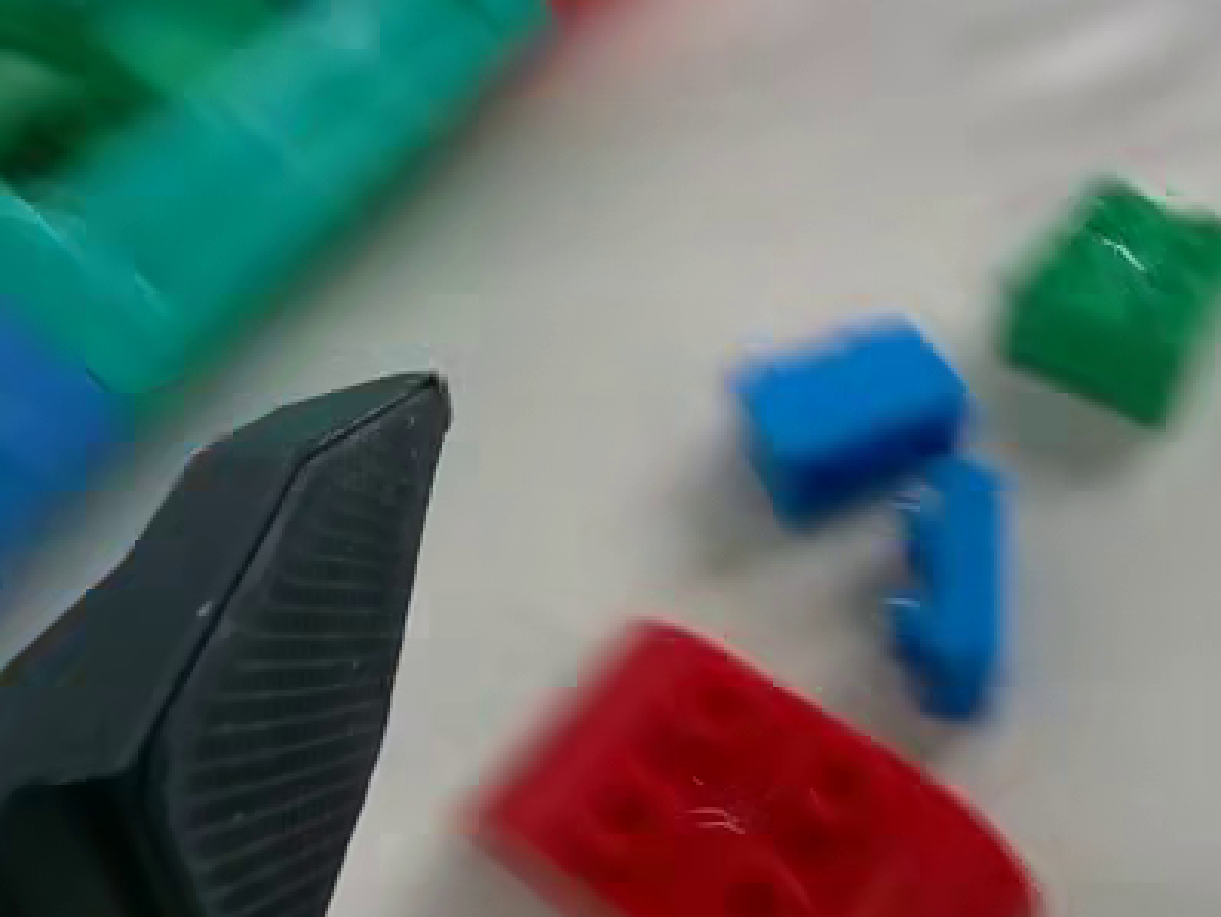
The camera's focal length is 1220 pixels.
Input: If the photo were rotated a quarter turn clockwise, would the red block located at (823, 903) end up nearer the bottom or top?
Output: bottom
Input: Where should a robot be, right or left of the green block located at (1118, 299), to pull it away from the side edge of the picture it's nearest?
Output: left
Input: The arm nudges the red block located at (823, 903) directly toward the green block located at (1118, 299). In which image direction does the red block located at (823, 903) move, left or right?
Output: right
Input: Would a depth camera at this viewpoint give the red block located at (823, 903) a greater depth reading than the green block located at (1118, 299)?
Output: no
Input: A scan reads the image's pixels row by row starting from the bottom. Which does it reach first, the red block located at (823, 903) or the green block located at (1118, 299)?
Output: the red block
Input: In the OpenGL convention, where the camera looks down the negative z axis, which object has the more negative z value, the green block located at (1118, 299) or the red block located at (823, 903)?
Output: the green block
